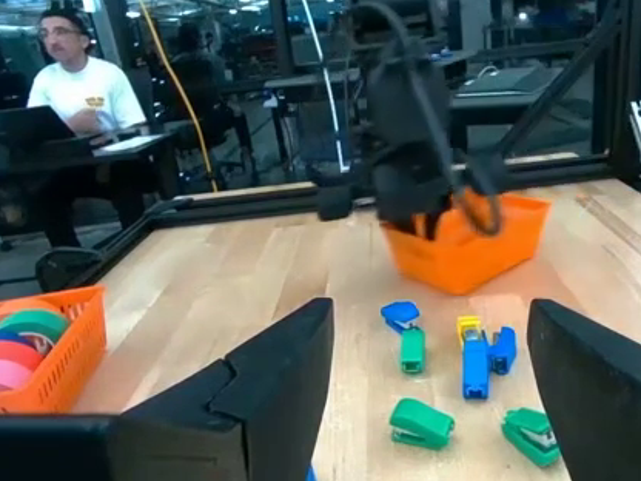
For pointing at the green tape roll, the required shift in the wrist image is down.
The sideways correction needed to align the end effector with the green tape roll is 29 centimetres to the left.
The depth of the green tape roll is 40 centimetres.
